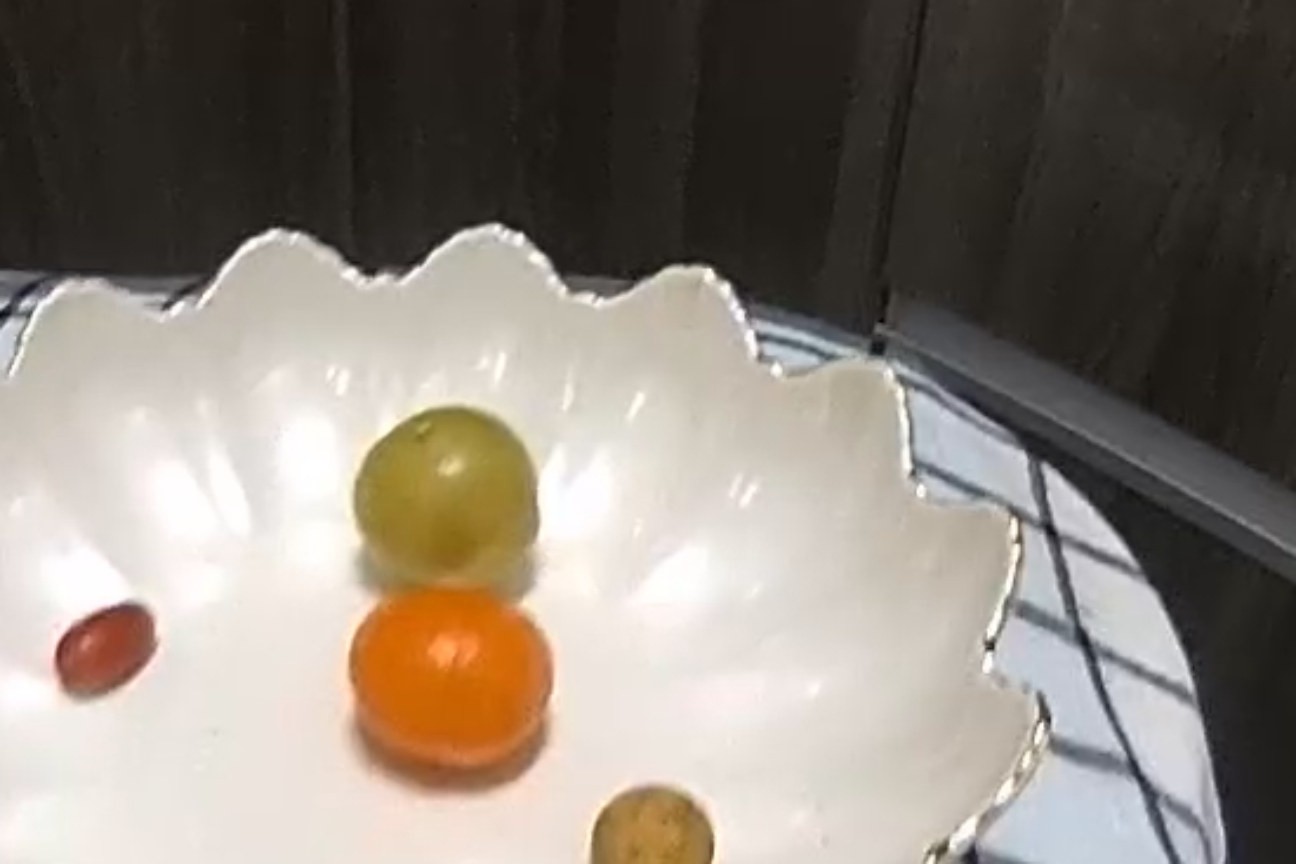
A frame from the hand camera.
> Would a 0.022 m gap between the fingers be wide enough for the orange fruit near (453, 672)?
No
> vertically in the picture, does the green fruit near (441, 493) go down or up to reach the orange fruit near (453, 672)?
Down
